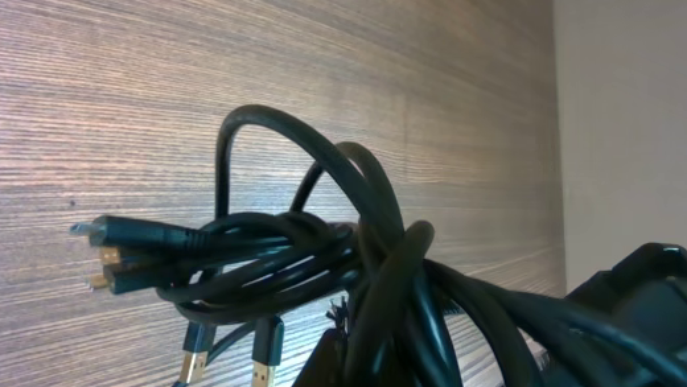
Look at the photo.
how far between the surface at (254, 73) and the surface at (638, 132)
Somewhere around 0.681 m.
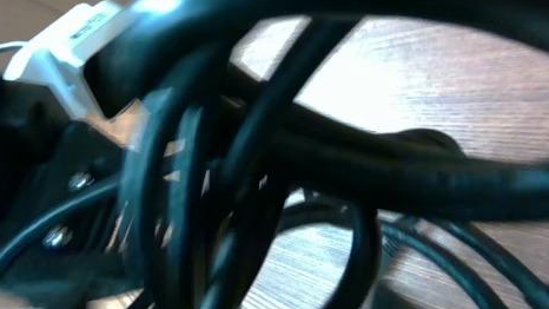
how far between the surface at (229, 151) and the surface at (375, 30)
Somewhere around 0.285 m.
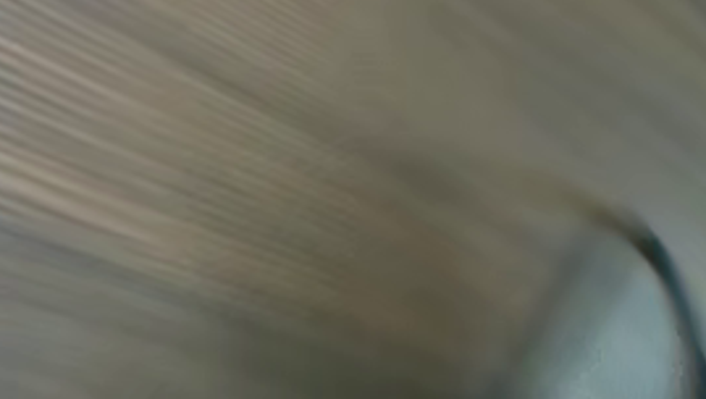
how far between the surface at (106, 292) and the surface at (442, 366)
Somewhere around 0.104 m.
